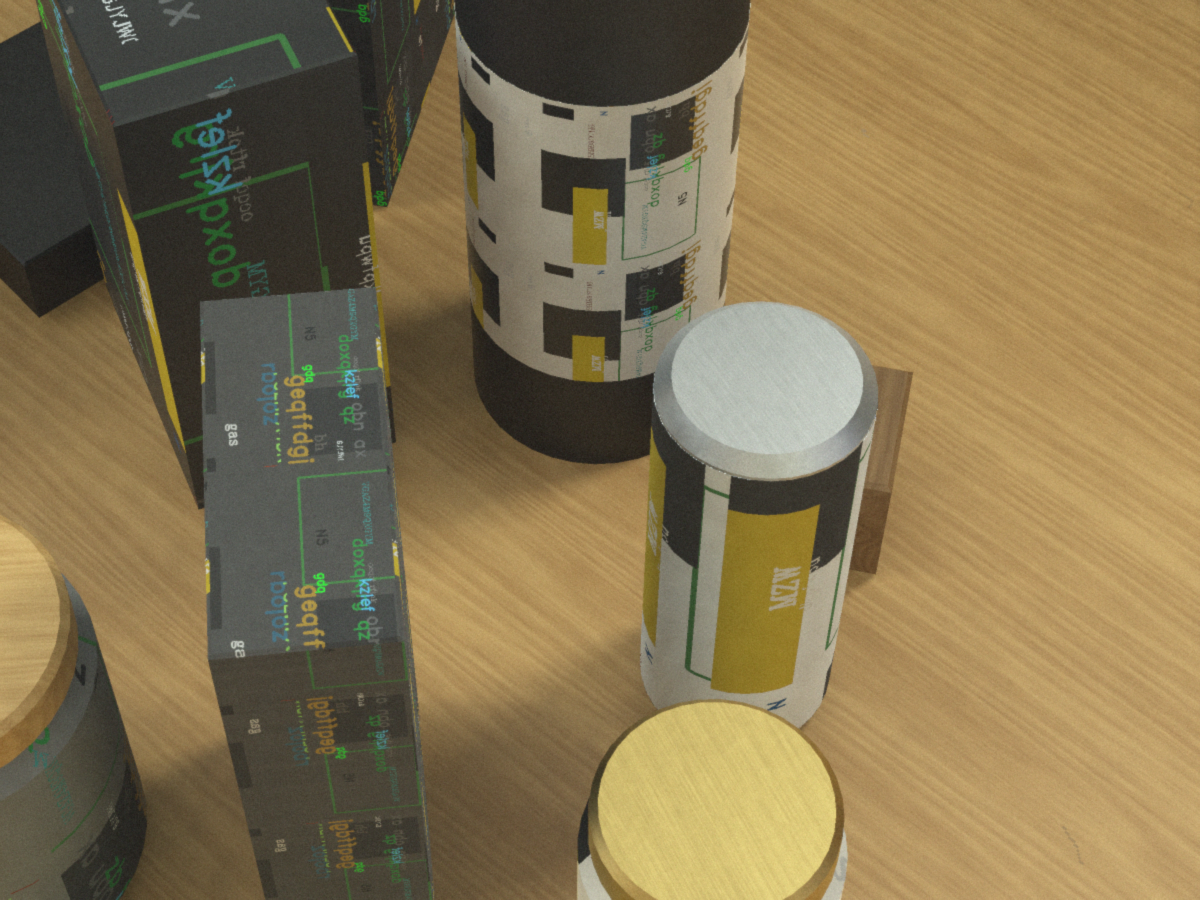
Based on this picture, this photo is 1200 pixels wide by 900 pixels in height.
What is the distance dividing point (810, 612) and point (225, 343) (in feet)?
0.57

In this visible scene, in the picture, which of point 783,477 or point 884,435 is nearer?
point 783,477

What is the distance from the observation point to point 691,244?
62.7 centimetres

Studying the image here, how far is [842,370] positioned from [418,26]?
0.27 metres

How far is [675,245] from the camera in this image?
0.62m

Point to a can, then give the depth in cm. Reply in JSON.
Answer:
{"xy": [753, 506], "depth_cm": 53.9}

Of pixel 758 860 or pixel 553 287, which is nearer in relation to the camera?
pixel 758 860

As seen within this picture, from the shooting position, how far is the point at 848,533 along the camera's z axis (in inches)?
22.44

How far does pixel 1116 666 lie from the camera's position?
653mm

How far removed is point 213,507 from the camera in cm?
46.5

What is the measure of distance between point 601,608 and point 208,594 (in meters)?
0.22

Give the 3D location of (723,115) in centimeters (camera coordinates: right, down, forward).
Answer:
(3.2, -8.6, 59.8)

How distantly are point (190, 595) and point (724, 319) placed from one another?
0.650ft

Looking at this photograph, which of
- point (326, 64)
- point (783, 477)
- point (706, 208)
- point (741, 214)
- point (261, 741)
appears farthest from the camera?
point (741, 214)

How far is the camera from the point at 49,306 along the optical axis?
72.3 centimetres

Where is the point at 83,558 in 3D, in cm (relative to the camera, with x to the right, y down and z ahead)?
(-15.0, 3.1, 67.1)

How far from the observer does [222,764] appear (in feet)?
2.07

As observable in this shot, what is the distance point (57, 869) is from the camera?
56.3cm
